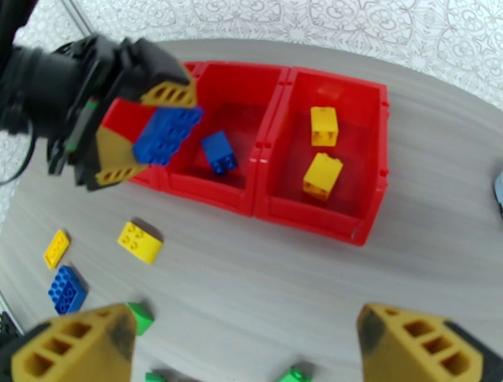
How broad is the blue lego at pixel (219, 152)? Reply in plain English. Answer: Best guess: 3 cm.
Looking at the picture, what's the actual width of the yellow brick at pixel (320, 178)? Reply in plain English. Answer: Maybe 3 cm.
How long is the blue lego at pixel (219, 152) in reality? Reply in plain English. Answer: Looks like 5 cm.
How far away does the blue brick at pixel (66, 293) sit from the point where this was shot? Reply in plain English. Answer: About 29 cm from the camera.
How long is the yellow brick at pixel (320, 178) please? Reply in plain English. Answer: It comes to about 5 cm.
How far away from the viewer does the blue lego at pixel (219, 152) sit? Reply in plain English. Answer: Approximately 31 cm.
